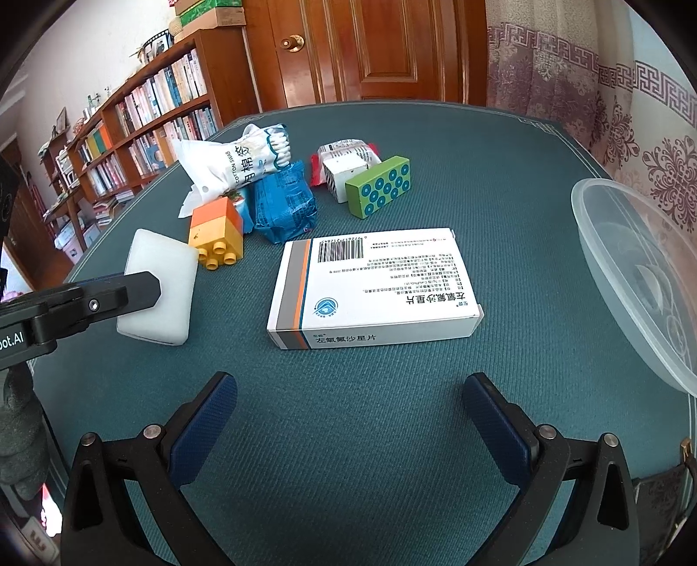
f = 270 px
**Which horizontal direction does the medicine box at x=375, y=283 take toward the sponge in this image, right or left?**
left

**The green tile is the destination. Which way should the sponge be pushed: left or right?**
right

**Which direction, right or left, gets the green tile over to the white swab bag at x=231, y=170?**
left

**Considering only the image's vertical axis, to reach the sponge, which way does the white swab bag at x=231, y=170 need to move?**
down

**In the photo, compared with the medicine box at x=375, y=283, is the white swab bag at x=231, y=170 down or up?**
up

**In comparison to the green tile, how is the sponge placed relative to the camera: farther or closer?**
closer

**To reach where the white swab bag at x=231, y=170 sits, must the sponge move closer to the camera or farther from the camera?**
farther

